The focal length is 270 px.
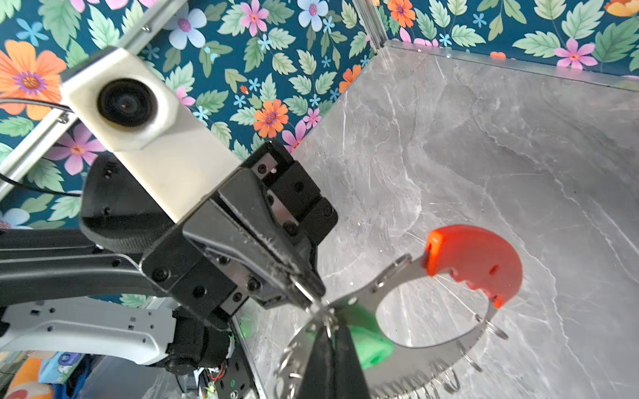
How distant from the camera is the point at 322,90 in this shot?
0.784m

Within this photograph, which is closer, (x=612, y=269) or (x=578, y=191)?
(x=612, y=269)

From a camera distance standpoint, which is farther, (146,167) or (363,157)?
(363,157)

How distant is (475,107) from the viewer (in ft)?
1.620

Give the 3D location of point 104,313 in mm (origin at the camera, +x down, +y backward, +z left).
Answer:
(143, -391, 290)

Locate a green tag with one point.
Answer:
(369, 347)

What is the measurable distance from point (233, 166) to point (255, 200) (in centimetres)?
3.8

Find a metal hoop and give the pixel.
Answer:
(422,359)

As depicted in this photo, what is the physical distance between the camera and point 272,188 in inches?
7.09

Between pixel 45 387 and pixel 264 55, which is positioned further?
pixel 45 387

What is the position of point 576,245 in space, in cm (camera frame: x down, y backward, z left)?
(5.4, -33.3, -32.7)

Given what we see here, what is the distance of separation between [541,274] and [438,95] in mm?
367

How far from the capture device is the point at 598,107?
0.382m

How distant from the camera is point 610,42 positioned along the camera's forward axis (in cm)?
37.4

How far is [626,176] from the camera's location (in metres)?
0.332

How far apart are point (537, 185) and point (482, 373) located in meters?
0.255

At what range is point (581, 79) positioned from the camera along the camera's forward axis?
0.419 meters

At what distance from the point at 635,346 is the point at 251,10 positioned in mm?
793

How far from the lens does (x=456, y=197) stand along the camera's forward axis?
444 millimetres
